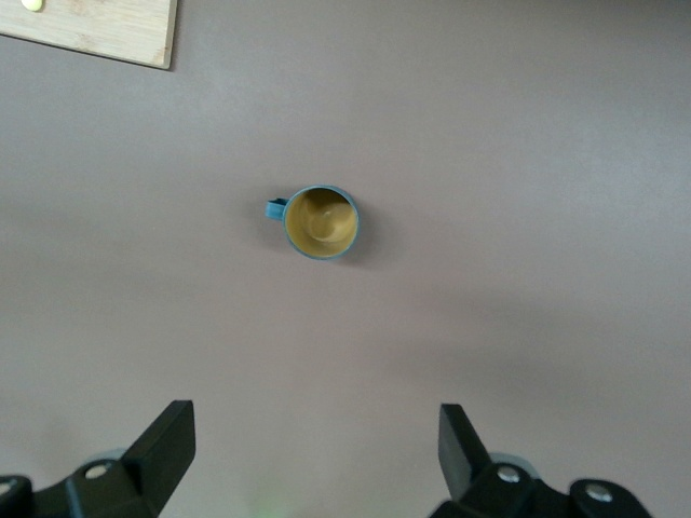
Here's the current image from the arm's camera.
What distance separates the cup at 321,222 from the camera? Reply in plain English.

The cup at 321,222 sits 54.9 centimetres from the camera.

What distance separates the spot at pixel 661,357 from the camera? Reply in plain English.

The spot at pixel 661,357 sits 57.0 centimetres from the camera.

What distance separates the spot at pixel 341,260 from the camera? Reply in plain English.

The spot at pixel 341,260 sits 55.8 centimetres from the camera.

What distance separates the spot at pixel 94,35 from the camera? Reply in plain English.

The spot at pixel 94,35 sits 50.2 centimetres from the camera.

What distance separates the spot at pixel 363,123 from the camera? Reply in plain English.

The spot at pixel 363,123 sits 52.0 centimetres from the camera.

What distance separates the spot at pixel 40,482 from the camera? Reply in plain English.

The spot at pixel 40,482 sits 65.1 centimetres from the camera.

